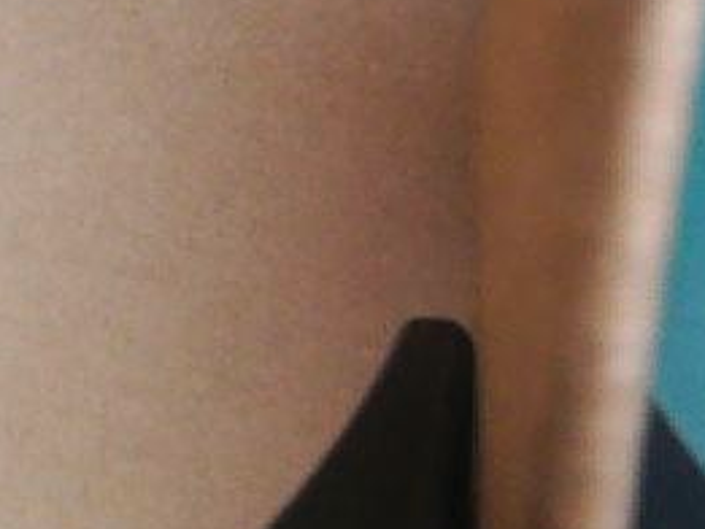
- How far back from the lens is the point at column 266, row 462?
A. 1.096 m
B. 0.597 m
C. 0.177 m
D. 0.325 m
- C.
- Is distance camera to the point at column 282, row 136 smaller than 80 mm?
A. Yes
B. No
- B.
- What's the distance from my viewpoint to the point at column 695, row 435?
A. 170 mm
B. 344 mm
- A.
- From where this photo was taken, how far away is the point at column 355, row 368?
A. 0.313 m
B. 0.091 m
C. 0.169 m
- C.
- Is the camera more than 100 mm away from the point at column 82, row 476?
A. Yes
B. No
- A.
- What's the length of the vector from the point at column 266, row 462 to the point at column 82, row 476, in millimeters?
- 25 mm
